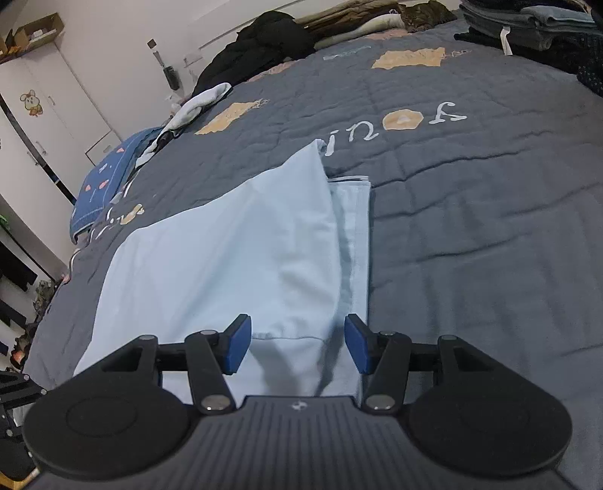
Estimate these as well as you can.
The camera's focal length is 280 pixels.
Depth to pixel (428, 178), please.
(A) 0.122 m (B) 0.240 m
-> B
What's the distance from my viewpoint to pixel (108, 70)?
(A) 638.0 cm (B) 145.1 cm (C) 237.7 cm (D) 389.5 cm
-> B
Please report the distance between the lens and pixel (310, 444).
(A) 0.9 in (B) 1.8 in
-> B
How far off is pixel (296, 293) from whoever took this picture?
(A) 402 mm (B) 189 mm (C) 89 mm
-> B
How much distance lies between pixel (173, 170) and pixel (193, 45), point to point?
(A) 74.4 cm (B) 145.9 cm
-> B
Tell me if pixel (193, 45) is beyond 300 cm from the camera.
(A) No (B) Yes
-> A
